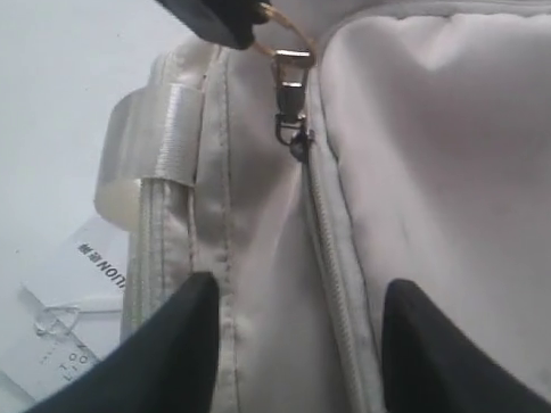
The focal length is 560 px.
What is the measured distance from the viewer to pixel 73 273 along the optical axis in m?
0.300

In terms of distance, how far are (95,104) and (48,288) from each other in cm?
11.5

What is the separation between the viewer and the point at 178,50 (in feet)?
0.665

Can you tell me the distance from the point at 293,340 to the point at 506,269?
0.076 meters

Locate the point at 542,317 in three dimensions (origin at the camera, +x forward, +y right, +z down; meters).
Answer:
(0.182, 0.087, 0.036)

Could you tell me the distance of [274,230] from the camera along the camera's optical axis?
0.617 ft

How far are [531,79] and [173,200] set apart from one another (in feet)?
0.429

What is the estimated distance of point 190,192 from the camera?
183mm

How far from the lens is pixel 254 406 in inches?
6.61

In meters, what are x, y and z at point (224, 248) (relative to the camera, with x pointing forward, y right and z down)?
(0.183, -0.016, 0.013)

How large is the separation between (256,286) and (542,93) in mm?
120

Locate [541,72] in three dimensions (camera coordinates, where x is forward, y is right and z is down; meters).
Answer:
(0.193, 0.094, -0.047)

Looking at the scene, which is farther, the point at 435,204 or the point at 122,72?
the point at 122,72

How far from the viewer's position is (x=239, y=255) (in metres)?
0.184

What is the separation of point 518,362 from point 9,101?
313 mm

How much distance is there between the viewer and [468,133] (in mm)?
196

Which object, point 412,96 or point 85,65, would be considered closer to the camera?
point 412,96

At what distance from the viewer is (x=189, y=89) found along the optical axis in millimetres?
194

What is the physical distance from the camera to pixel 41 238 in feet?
1.019

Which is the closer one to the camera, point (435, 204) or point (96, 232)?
point (435, 204)

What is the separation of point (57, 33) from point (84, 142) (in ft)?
0.289
